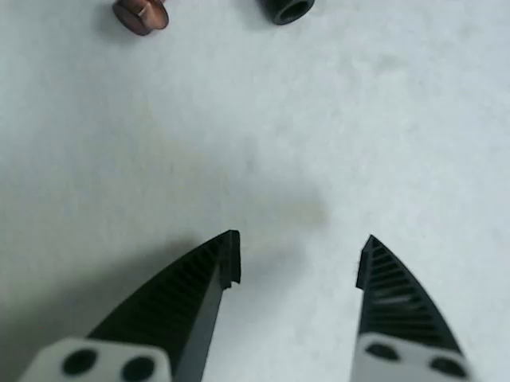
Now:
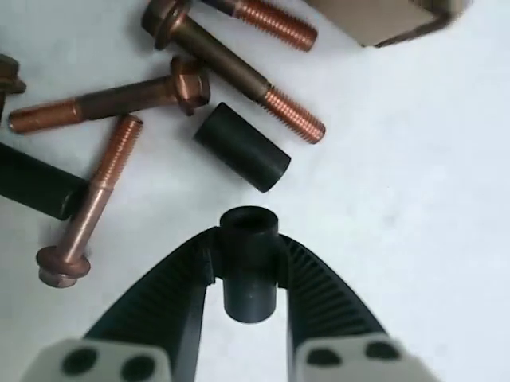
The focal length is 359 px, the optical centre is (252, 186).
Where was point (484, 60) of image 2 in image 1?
out of view
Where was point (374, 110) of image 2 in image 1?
out of view
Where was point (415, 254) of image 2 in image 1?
[488, 74]
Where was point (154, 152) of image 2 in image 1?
out of view
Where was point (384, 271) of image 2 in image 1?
[462, 90]
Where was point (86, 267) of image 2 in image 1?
[146, 23]
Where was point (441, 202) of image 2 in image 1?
[502, 23]
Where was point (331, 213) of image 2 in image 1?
[407, 19]
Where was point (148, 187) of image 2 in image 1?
out of view
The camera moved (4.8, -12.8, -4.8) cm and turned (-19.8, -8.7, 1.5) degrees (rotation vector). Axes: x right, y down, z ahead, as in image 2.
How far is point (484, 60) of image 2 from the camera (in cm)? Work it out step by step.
In image 1: out of view, so can't triangulate
Estimated depth ≈ 13.7 cm
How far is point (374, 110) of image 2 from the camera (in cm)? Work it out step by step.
In image 1: out of view, so can't triangulate
Estimated depth ≈ 14.2 cm
